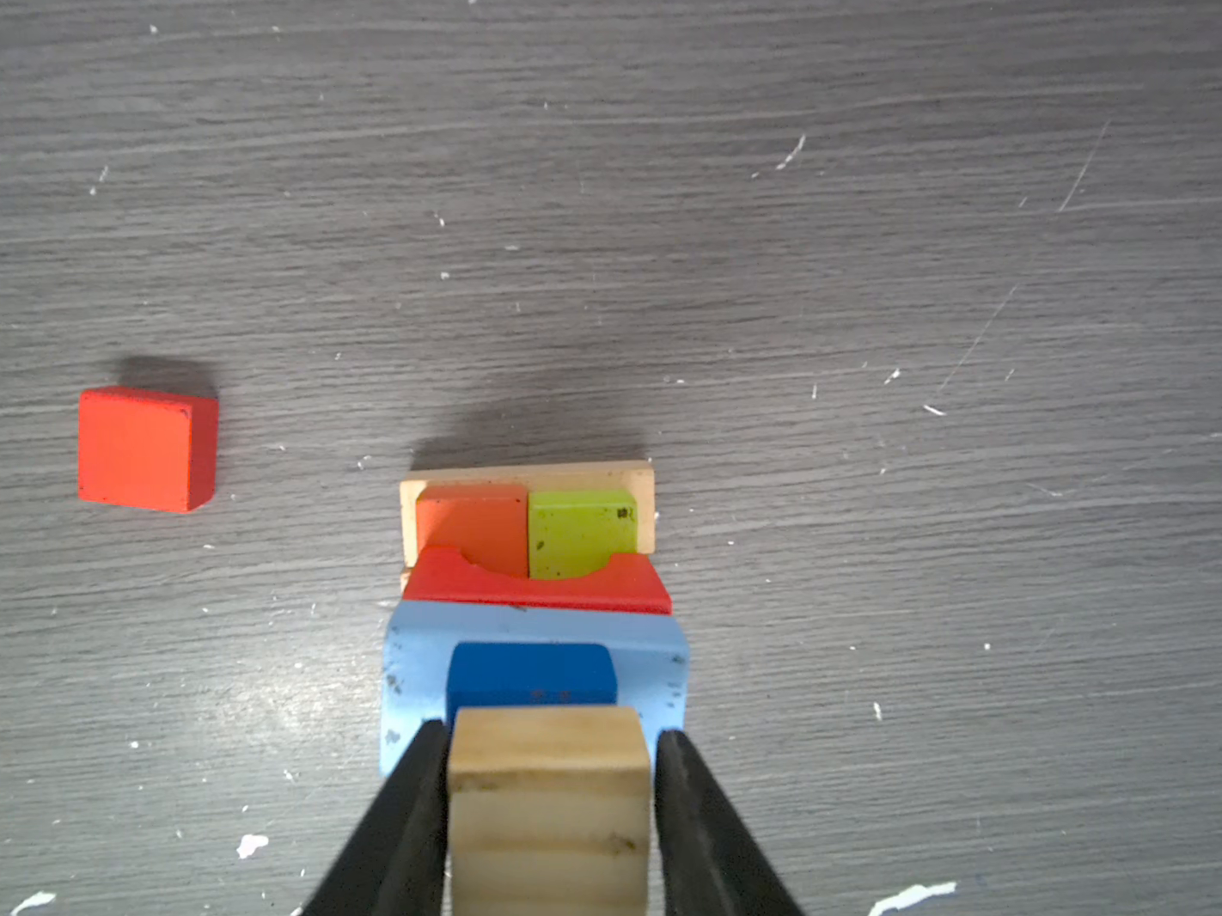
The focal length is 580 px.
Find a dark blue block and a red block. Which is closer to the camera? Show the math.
Dark blue block: pixel (497, 674), depth ≈ 10.5 cm
Red block: pixel (148, 435), depth ≈ 16.0 cm
Depths: 10.5 < 16.0
Closer to the camera: dark blue block
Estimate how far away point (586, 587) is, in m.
0.135
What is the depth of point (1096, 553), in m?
0.190
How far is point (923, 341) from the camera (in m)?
0.179
